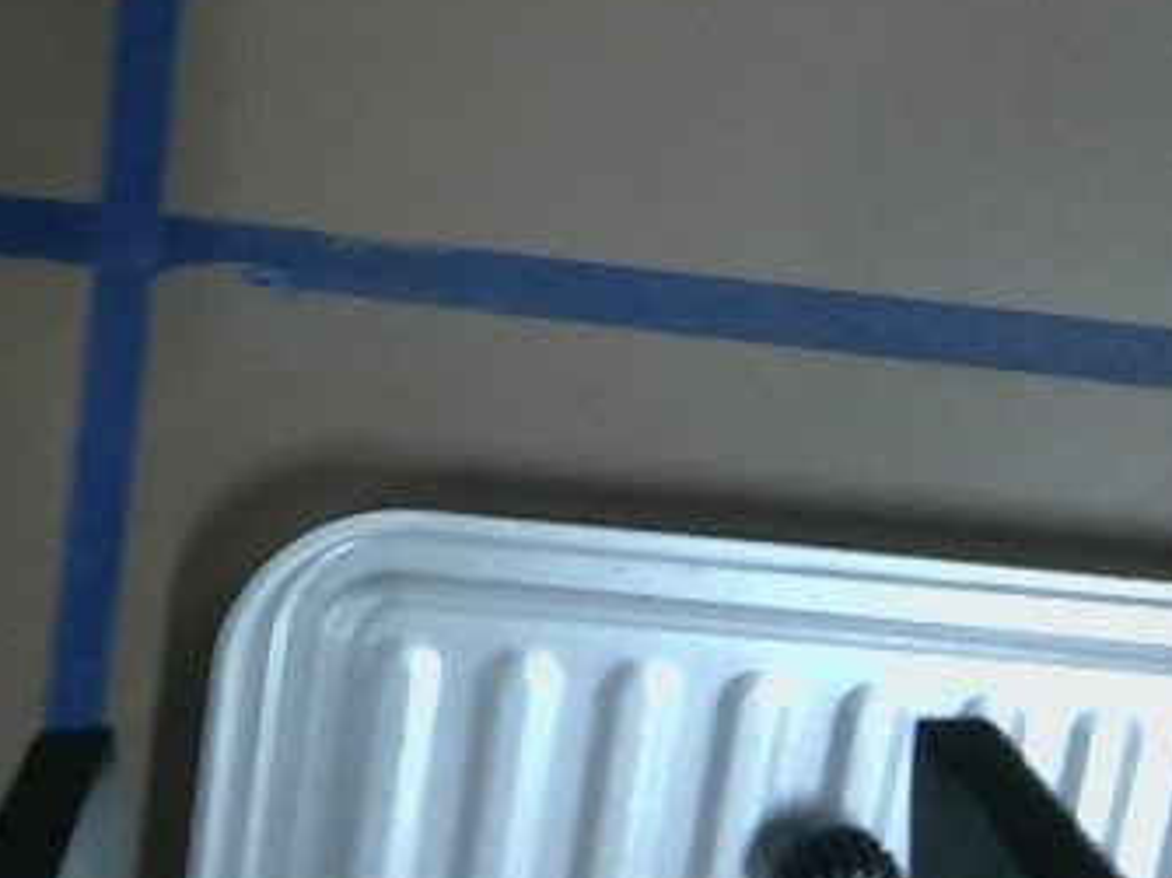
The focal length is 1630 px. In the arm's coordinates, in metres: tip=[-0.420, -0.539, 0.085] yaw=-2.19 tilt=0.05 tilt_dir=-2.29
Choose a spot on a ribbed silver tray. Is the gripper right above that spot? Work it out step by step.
Ribbed silver tray: at (502, 746)
Spot straight below the gripper: (433, 489)
Offset right in the image ≈ 0.010 m
Offset up in the image ≈ -0.043 m
Image right, in the arm's axes = (cos(yaw), sin(yaw)) = (cos(-2.19), sin(-2.19)) = (-0.580, -0.814)
Image up, in the arm's axes = (-sin(yaw), cos(yaw)) = (0.814, -0.580)
Move = offset right × image right + offset up × image up = 0.010 × (-0.580, -0.814) + (-0.043) × (0.814, -0.580) = (-0.041, 0.017) m
Goal = tip + move = (-0.420, -0.539) + (-0.041, 0.017) = (-0.461, -0.522) m
Distance to move = √((-0.041)² + 0.017²) = 0.044 m
Lined up (within 0.02 m)? 0.044 ≥ 0.02, so no
